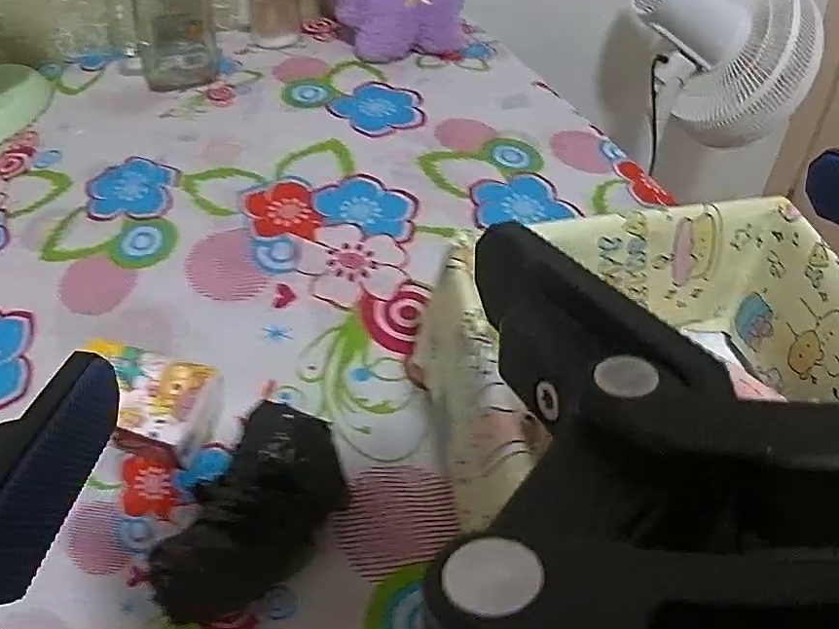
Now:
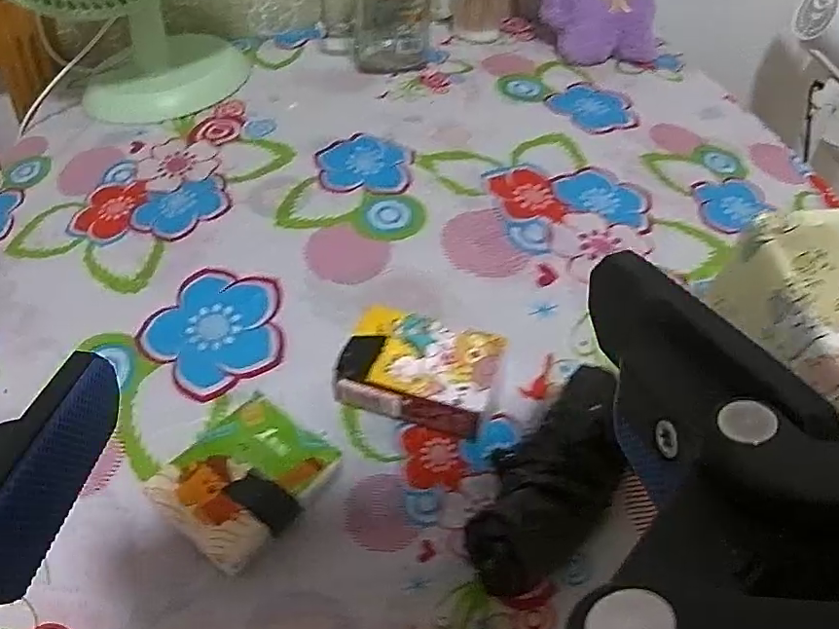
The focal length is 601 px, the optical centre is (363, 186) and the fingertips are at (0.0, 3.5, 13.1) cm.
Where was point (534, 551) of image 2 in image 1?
[205, 587]
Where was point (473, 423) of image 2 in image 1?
[172, 455]
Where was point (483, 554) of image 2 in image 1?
[158, 586]
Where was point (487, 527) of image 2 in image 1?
[158, 561]
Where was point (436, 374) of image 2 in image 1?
[140, 407]
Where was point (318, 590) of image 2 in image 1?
[46, 608]
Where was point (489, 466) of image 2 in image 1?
[193, 497]
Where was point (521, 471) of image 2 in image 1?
[208, 506]
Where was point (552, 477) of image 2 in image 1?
[230, 514]
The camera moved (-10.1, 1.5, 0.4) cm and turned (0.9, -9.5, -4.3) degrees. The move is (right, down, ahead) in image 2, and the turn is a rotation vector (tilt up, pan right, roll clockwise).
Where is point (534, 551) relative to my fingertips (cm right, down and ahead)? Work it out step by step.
In image 1: (205, 587)
Lens distortion: too large to triangulate
Estimated depth: about 18.2 cm
Right of the camera: about 6.2 cm
Down from the camera: about 13.2 cm
Offset = (right, down, depth) - fingertips = (6.2, 13.2, 18.2) - (0.0, 3.5, 13.1) = (6.2, 9.7, 5.1) cm
Is that point where the fingertips would close? no
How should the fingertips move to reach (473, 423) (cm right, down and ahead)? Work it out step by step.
In image 1: (172, 455)
Lens distortion: too large to triangulate
Estimated depth: about 24.4 cm
Right of the camera: about 4.8 cm
Down from the camera: about 10.3 cm
Offset = (right, down, depth) - fingertips = (4.8, 10.3, 24.4) - (0.0, 3.5, 13.1) = (4.8, 6.8, 11.3) cm
Is that point where the fingertips would close? no
